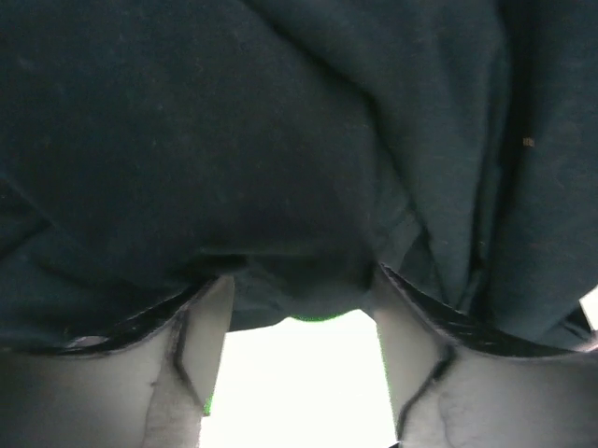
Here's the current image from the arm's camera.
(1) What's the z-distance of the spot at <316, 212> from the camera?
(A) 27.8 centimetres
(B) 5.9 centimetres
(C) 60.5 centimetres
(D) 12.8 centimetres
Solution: D
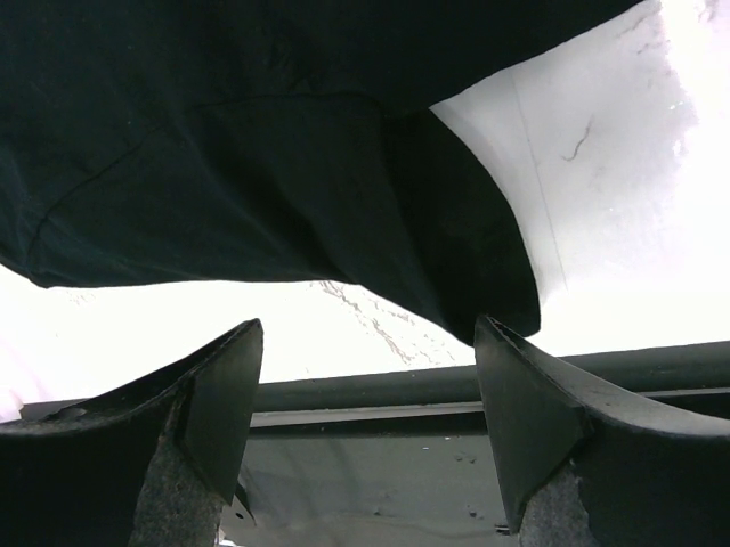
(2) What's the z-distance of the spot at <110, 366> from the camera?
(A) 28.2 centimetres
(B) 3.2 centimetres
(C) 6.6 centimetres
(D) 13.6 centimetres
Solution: A
